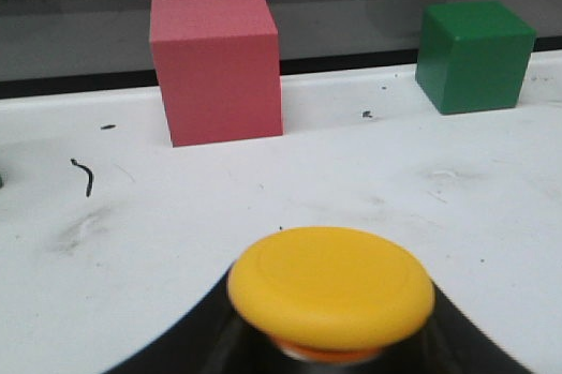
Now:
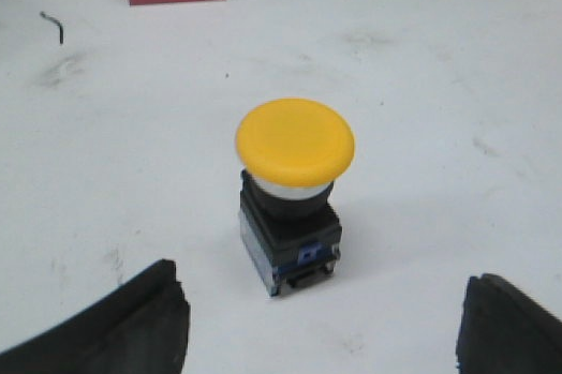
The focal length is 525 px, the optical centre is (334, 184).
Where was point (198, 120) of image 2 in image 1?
hidden
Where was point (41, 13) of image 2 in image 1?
[71, 160]
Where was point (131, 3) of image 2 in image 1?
[174, 145]
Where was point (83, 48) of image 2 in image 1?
[111, 201]
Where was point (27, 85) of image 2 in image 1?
[37, 250]
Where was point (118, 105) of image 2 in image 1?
[143, 274]
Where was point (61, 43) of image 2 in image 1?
[87, 195]
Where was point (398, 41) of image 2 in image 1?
[490, 175]
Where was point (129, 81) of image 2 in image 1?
[160, 241]
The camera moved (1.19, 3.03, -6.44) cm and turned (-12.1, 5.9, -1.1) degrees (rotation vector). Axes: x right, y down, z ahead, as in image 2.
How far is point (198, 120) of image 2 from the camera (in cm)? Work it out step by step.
In image 1: hidden, so can't triangulate
Depth by eye ≈ 26.8 cm
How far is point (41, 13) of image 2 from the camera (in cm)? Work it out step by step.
In image 1: (71, 160)
Lens distortion: small
Corrected for the turn = (71, 160) rotated by (12.1, -5.9, 1.1) degrees = (-10, 35)
Disparity in x = -10 - 41 = -51 px
Pixels from centre = -10 - 334 = -344 px
Depth = (focal length * move right - pixels from centre * move ahead) / disparity = (525 * 1.19 - (-344) * (-6.44)) / (-51) = (624.75 - 2215.36) / (-51) = -1590.61 / (-51) = 31.2 cm
